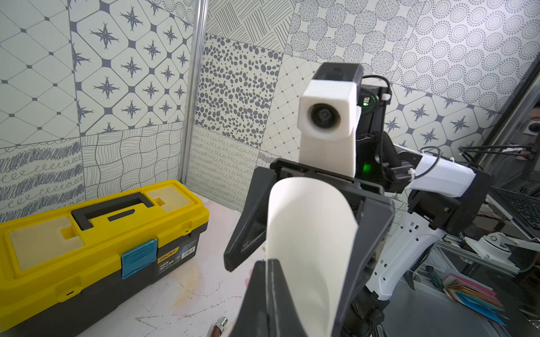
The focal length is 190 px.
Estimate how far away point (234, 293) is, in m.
0.506
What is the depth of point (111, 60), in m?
0.486
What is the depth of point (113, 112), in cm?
53.1
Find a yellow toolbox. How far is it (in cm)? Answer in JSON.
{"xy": [83, 254], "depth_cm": 30.7}
